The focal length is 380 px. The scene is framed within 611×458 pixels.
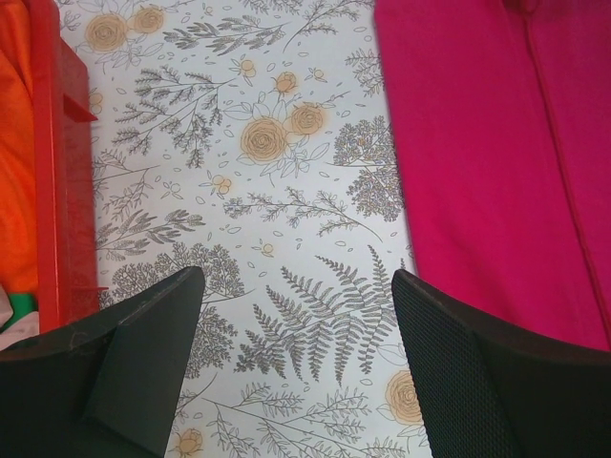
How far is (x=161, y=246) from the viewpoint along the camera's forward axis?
1.011ft

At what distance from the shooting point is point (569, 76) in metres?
0.307

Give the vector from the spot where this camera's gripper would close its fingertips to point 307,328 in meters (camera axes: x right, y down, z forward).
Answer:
(0.009, 0.057, 0.144)

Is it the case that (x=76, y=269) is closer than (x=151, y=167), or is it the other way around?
(x=76, y=269)

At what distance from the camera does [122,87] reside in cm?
33.1

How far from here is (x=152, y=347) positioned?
10.2 centimetres

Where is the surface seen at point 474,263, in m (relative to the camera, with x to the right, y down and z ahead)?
(0.137, 0.024, 0.291)

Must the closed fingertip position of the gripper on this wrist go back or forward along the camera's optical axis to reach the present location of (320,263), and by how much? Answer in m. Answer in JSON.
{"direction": "forward", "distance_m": 0.152}

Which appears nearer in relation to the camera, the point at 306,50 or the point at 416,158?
the point at 416,158

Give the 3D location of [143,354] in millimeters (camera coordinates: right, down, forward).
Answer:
(-40, 32, 96)

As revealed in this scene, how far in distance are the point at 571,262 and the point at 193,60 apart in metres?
0.358

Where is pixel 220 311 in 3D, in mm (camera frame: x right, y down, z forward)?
(-62, 63, 298)

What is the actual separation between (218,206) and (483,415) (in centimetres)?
26.4

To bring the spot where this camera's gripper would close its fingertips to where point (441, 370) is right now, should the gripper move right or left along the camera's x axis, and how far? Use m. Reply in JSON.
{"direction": "right", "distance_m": 0.039}

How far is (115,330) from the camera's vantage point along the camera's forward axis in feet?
0.275

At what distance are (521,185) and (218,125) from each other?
25.5cm

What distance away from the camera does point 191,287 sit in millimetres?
138

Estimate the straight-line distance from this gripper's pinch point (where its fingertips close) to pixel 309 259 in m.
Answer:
0.153

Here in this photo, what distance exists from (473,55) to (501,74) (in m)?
0.029

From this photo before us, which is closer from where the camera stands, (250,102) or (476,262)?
(476,262)

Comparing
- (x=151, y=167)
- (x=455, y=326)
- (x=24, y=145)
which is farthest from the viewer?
(x=151, y=167)

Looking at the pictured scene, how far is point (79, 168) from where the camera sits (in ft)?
0.967

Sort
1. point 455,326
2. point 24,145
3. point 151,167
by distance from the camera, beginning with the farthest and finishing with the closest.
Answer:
point 151,167 > point 24,145 > point 455,326

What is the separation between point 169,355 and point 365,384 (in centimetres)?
20.9

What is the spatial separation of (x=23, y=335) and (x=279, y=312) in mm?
178

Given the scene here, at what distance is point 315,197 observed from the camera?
30.9cm

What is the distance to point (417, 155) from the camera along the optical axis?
306 mm
